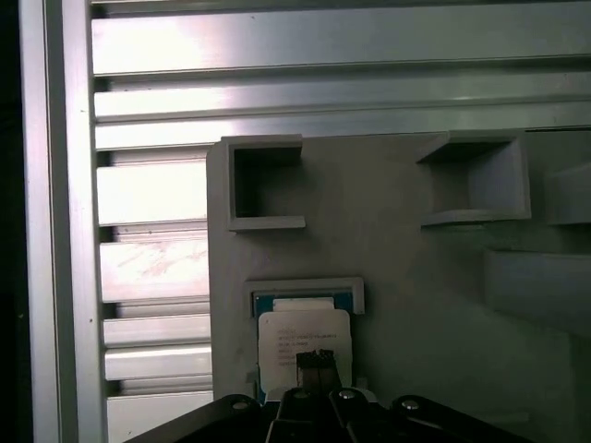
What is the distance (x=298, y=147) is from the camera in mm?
153

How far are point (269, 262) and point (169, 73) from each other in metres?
0.114

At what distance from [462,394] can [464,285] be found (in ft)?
0.183

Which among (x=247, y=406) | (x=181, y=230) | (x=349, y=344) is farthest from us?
(x=181, y=230)

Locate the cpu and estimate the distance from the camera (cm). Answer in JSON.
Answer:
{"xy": [297, 335], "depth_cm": 16.9}

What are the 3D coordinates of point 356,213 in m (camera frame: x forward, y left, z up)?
(0.188, -0.032, 0.006)

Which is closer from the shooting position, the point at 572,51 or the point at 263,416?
the point at 263,416

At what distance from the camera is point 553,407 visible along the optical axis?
0.615ft

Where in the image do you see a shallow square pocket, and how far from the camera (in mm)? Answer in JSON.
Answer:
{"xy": [309, 293], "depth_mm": 173}

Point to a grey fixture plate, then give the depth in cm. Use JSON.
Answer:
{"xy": [406, 278], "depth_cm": 18.7}

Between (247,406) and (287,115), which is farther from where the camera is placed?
(287,115)

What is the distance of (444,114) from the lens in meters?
0.198

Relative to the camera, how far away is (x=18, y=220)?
193 millimetres

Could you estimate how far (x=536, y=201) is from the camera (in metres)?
0.191

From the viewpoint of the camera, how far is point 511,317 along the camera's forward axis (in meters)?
0.188

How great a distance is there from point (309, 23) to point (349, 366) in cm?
17.8

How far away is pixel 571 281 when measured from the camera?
0.442 ft

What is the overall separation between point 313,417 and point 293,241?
0.327 feet

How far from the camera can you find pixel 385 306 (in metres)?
0.187

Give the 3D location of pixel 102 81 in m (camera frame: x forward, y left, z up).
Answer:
(0.195, 0.103, 0.077)
